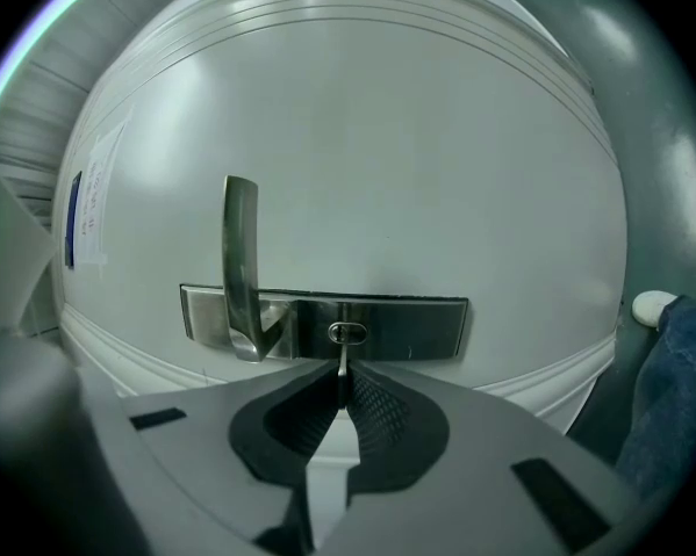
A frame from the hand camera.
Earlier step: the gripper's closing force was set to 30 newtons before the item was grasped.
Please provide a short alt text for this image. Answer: Gripper holding a key at a door lock
How far apart are the keyhole near (345, 333) and the spot at (457, 341) in real space, point to point? Give it in millimetres. Leave out the unit. Answer: 122
Give the depth of the spot at (379, 212) relative to the camera. Give it in millimetres. Leave out the unit. Answer: 156
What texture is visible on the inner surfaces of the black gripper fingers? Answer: The inner surfaces have a raised, crosshatched texture.
Looking at this photo, what's the depth of the keyhole near (345, 333)? Give it in millimetres. Leave out the unit. Answer: 157
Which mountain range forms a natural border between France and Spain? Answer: The Pyrenees
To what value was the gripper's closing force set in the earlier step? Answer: 30 newtons
Please tell me the depth of the spot at (305, 146) as seen from the camera. Give it in millimetres. Leave out the unit. Answer: 146
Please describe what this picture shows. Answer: A wide-angle wrist camera view shows a gripper holding a key at the lock of a pale door with a metal lever handle, while part of a person's leg and a white shoe are visible at the right.
